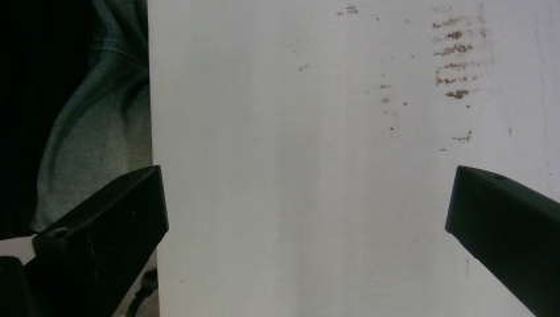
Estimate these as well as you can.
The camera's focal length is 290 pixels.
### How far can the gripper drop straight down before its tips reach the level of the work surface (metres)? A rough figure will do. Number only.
0.11

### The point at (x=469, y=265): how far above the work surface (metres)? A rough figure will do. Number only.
0.00

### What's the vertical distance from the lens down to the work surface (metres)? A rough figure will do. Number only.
0.22

